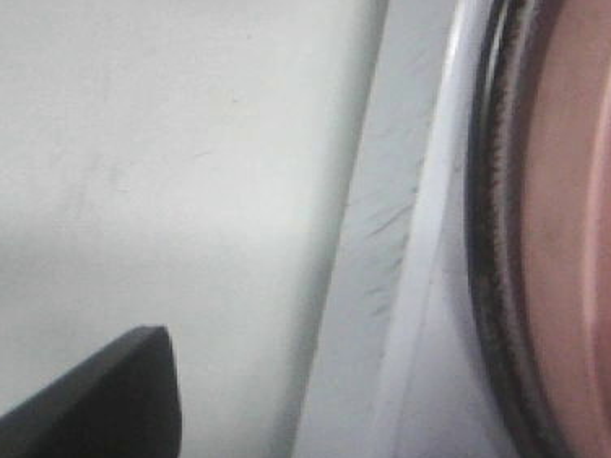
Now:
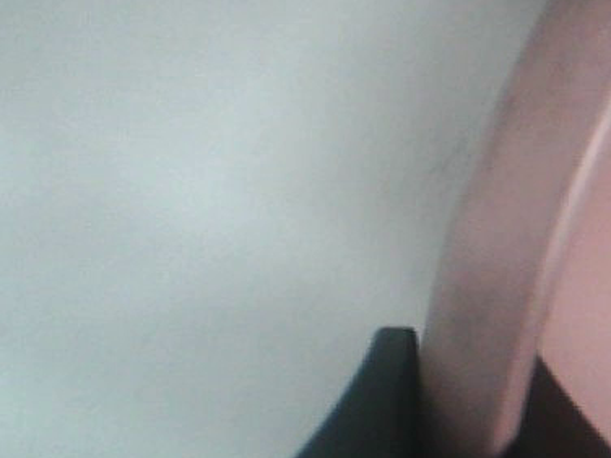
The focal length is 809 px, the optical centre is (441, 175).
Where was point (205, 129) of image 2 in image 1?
out of view
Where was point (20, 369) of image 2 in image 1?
out of view
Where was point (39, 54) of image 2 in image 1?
out of view
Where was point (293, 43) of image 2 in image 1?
out of view
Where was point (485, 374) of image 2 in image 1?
moved
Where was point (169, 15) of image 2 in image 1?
out of view
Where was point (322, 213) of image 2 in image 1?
out of view
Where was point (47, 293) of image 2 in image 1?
out of view
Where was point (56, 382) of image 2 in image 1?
out of view
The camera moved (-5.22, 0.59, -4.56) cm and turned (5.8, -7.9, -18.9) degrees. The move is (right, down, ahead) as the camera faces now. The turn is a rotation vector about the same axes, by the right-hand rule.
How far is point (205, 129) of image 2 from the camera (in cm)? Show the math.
Same point in image 1: out of view, so can't triangulate
Depth: about 20.2 cm
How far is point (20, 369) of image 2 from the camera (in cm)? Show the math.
Same point in image 1: out of view, so can't triangulate
Depth: about 19.3 cm
